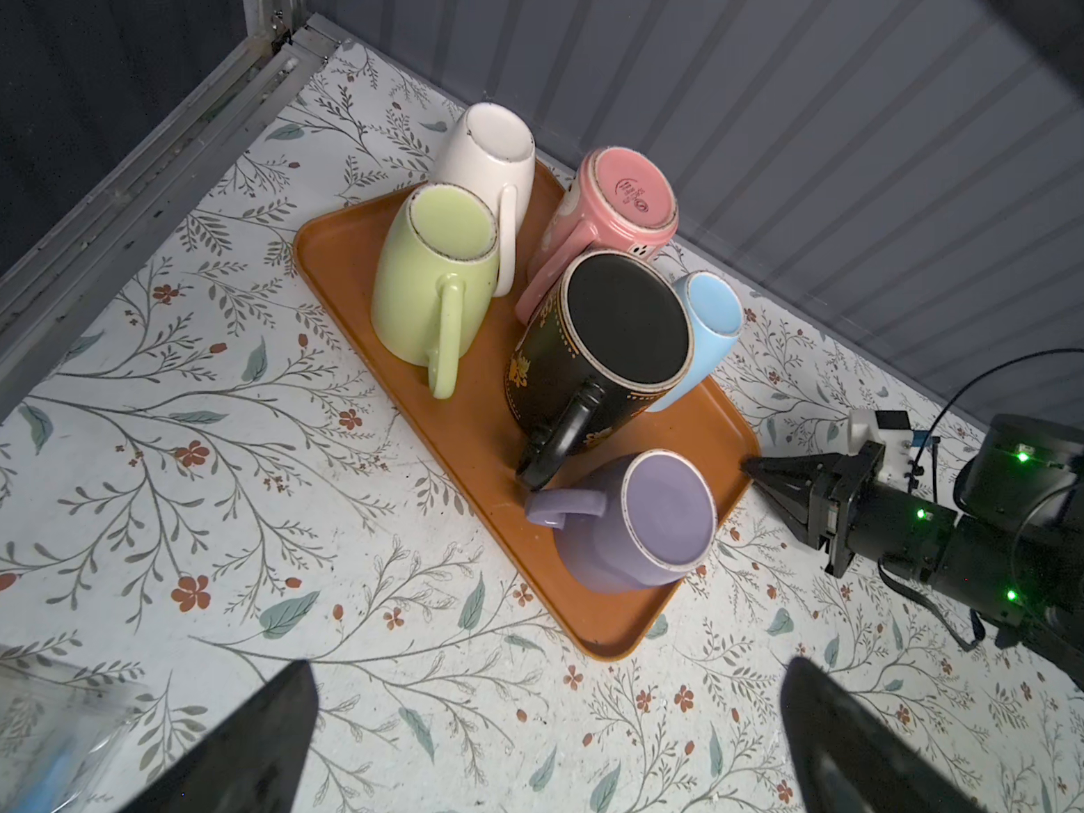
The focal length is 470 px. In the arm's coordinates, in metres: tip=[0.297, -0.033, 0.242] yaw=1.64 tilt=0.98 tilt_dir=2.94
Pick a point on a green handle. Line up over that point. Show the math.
Green handle: pixel (443, 358)
Where the gripper would land: (401, 674)
Gap right in the picture ≈ -0.004 m
Gap up in the picture ≈ 0.172 m
Picture right, in the arm's axes = (cos(yaw), sin(yaw)) = (cos(1.64), sin(1.64)) = (-0.069, 0.998)
Picture up, in the arm's axes = (-sin(yaw), cos(yaw)) = (-0.998, -0.069)
Move = gap right * picture right + gap up * picture up = -0.004 * (-0.069, 0.998) + 0.172 * (-0.998, -0.069) = (-0.171, -0.016) m
Goal = tip + move = (0.297, -0.033) + (-0.171, -0.016) = (0.126, -0.049) m
Length of the move = sqrt((-0.171)^2 + (-0.016)^2) = 0.172 m
Lined up before moving (within 0.02 m)? 0.172 >= 0.02, so no
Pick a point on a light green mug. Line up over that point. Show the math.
Light green mug: pixel (438, 265)
Where the gripper would land: (401, 674)
Gap right in the picture ≈ -0.019 m, ignoring height (the point only appears right of the landing spot because of the viewpoint)
Gap up in the picture ≈ 0.203 m
Picture right, in the arm's axes = (cos(yaw), sin(yaw)) = (cos(1.64), sin(1.64)) = (-0.069, 0.998)
Picture up, in the arm's axes = (-sin(yaw), cos(yaw)) = (-0.998, -0.069)
Move = gap right * picture right + gap up * picture up = -0.019 * (-0.069, 0.998) + 0.203 * (-0.998, -0.069) = (-0.201, -0.033) m
Goal = tip + move = (0.297, -0.033) + (-0.201, -0.033) = (0.096, -0.066) m
Length of the move = sqrt((-0.201)^2 + (-0.033)^2) = 0.204 m
Lined up before moving (within 0.02 m)? 0.204 >= 0.02, so no
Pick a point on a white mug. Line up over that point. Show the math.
White mug: pixel (485, 161)
Where the gripper would land: (401, 674)
Gap right in the picture ≈ 0.003 m
Gap up in the picture ≈ 0.293 m
Picture right, in the arm's axes = (cos(yaw), sin(yaw)) = (cos(1.64), sin(1.64)) = (-0.069, 0.998)
Picture up, in the arm's axes = (-sin(yaw), cos(yaw)) = (-0.998, -0.069)
Move = gap right * picture right + gap up * picture up = 0.003 * (-0.069, 0.998) + 0.293 * (-0.998, -0.069) = (-0.293, -0.017) m
Goal = tip + move = (0.297, -0.033) + (-0.293, -0.017) = (0.004, -0.050) m
Length of the move = sqrt((-0.293)^2 + (-0.017)^2) = 0.293 m
Lined up before moving (within 0.02 m)? 0.293 >= 0.02, so no
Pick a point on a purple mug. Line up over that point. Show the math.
Purple mug: pixel (652, 546)
Where the gripper would land: (401, 674)
Gap right in the picture ≈ 0.142 m
Gap up in the picture ≈ 0.069 m
Picture right, in the arm's axes = (cos(yaw), sin(yaw)) = (cos(1.64), sin(1.64)) = (-0.069, 0.998)
Picture up, in the arm's axes = (-sin(yaw), cos(yaw)) = (-0.998, -0.069)
Move = gap right * picture right + gap up * picture up = 0.142 * (-0.069, 0.998) + 0.069 * (-0.998, -0.069) = (-0.079, 0.137) m
Goal = tip + move = (0.297, -0.033) + (-0.079, 0.137) = (0.218, 0.104) m
Length of the move = sqrt((-0.079)^2 + 0.137^2) = 0.158 m
Lined up before moving (within 0.02 m)? 0.158 >= 0.02, so no
